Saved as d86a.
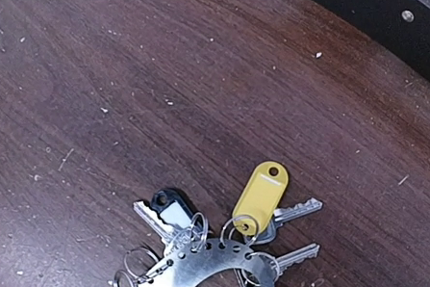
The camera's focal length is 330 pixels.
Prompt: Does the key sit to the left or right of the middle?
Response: Right

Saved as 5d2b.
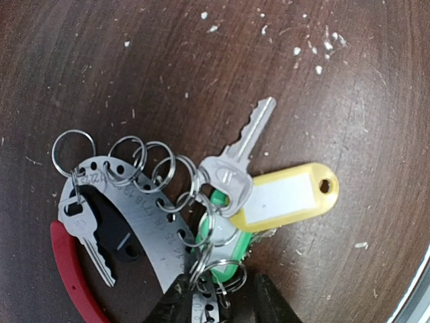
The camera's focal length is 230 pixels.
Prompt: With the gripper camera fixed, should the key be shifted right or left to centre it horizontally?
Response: Right

